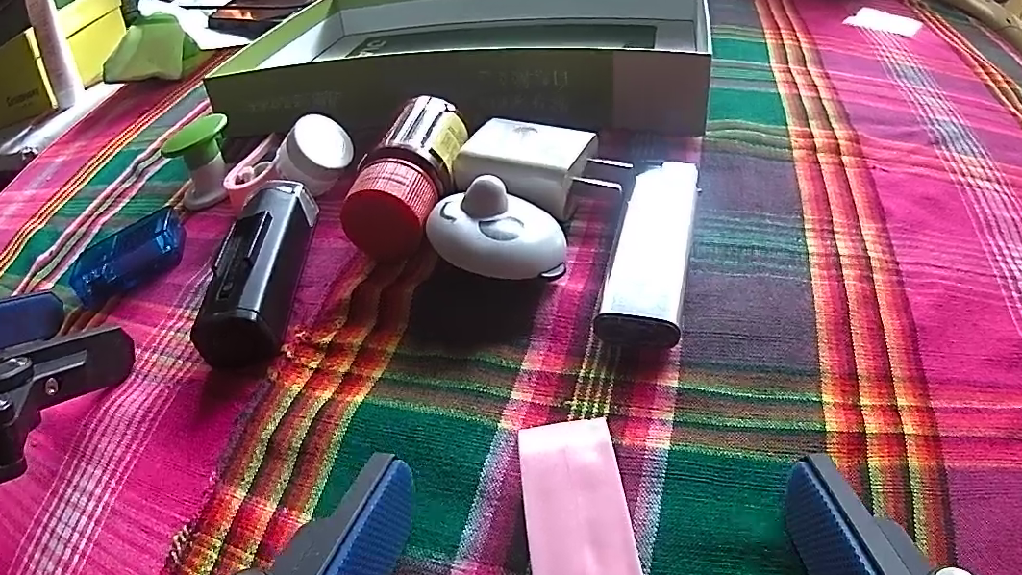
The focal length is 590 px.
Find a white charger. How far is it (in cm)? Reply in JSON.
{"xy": [526, 160], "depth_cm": 18.6}
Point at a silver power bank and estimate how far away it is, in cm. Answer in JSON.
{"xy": [646, 261], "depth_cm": 16.4}
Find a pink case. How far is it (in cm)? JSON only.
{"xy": [584, 549], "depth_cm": 9.2}
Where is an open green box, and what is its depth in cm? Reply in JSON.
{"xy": [483, 68], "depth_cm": 22.0}
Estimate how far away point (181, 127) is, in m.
0.29
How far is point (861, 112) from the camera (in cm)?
24.9
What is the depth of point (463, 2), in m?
0.34
